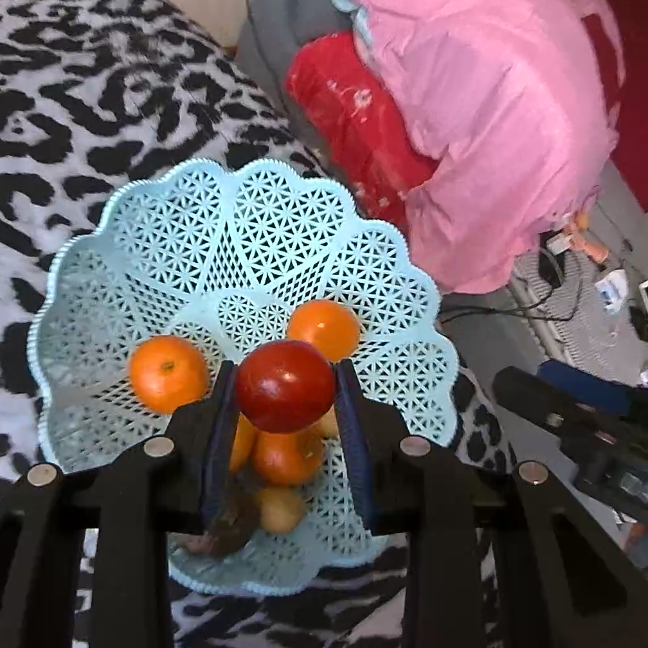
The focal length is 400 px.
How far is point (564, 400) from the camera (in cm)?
12.3
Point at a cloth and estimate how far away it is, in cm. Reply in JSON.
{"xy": [481, 53], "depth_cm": 74.0}
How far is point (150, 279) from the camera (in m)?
0.207
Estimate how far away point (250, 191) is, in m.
0.222
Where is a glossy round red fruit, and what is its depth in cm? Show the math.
Location: (285, 387)
Endpoints: (249, 420), (319, 351)
Span in pixels = sqrt((319 - 249)^2 + (420 - 351)^2) = 98 px
Physical span ≈ 2.8 cm
Depth = focal length * physical span / span in pixels = 400 * 2.8 / 98 = 11.4 cm
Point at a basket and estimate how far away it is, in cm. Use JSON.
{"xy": [206, 254], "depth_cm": 22.7}
